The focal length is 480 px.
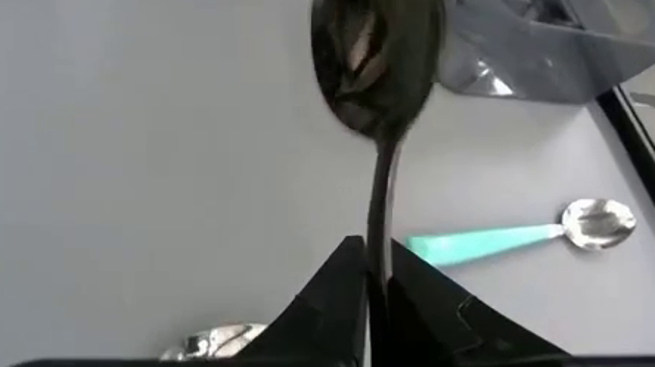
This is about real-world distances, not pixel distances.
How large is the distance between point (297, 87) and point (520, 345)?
25.5 cm

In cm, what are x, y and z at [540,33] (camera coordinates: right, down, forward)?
(13.6, -9.6, 30.2)

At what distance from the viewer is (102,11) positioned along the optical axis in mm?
271

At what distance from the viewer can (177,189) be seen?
239mm

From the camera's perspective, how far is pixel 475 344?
0.062 metres

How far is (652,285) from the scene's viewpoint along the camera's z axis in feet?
1.114

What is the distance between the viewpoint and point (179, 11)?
0.292 m

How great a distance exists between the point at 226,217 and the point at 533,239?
0.631ft

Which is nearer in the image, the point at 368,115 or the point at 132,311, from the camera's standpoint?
the point at 368,115

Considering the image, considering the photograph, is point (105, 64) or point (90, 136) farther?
point (105, 64)

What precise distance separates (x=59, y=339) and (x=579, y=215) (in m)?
0.316

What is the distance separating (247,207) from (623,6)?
0.376 meters

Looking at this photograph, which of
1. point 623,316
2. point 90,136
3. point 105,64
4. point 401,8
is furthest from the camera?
point 623,316

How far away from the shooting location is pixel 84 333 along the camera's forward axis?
0.195 m

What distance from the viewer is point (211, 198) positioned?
244 mm

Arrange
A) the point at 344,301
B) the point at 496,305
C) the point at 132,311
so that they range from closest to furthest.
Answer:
1. the point at 344,301
2. the point at 132,311
3. the point at 496,305

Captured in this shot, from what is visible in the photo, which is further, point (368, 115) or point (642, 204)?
point (642, 204)

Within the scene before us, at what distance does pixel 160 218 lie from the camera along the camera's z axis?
22.9cm

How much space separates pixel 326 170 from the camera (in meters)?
0.278

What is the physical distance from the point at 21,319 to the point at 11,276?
0.060 ft

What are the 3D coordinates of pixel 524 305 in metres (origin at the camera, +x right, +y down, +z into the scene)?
(0.119, 0.074, 0.287)

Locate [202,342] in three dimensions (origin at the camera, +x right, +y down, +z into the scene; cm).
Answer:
(-5.1, 6.6, 19.8)

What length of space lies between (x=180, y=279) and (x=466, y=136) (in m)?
0.218
